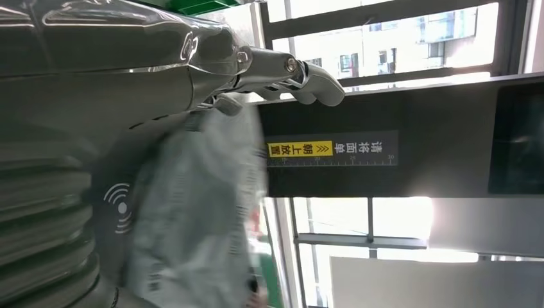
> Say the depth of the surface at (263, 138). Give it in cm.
39.7
